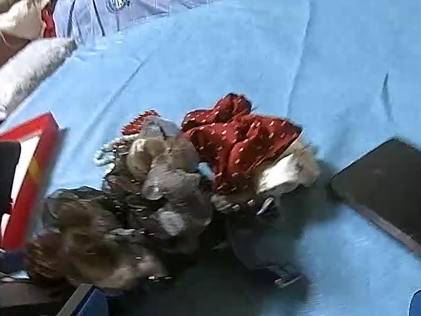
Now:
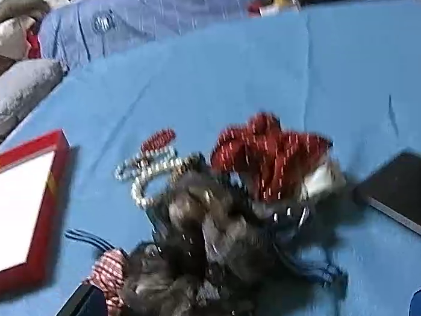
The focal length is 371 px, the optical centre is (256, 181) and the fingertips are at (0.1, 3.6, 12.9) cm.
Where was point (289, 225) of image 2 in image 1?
[247, 220]
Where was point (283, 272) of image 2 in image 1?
[234, 273]
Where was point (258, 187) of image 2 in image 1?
[215, 177]
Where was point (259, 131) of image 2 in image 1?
[224, 114]
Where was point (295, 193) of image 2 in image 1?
[253, 185]
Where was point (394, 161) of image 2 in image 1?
[379, 150]
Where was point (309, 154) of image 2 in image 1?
[272, 141]
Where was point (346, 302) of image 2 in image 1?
[300, 315]
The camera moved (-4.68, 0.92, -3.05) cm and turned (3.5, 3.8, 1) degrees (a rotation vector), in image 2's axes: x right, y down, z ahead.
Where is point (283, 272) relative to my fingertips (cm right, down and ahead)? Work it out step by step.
Match in image 1: (234, 273)
Lens distortion: small
Without the rotation = (234, 273) rotated by (-3.5, -3.8, -1) degrees = (210, 299)
Parallax in x = 210 - 283 = -73 px
Pixels from centre = 210 - 256 = -46 px
Depth = (focal length * move right - pixels from centre * move ahead) / parallax = (371 * (-4.68) - (-46) * (-3.05)) / (-73) = (-1736.28 - 140.3) / (-73) = -1876.58 / (-73) = 25.7 cm
Right of the camera = (x - centre x) * depth / focal length = (283 - 256) * 25.7 / 371 = 1.9 cm
Down from the camera = (y - centre y) * depth / focal length = (272 - 181) * 25.7 / 371 = 6.3 cm
Offset = (right, down, depth) - fingertips = (1.9, 6.3, 25.7) - (0.1, 3.6, 12.9) = (1.8, 2.7, 12.8) cm
Between the fingers? no
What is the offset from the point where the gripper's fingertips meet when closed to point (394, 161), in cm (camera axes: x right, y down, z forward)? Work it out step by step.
Match in image 1: (379, 150)
Lens distortion: too large to triangulate
Depth by eye ~ 31.6 cm
Right of the camera ~ 12.4 cm
Down from the camera ~ -1.8 cm
Offset = (right, down, depth) - fingertips = (12.4, -1.8, 31.6) - (0.1, 3.6, 12.9) = (12.3, -5.4, 18.7) cm
Between the fingers? no
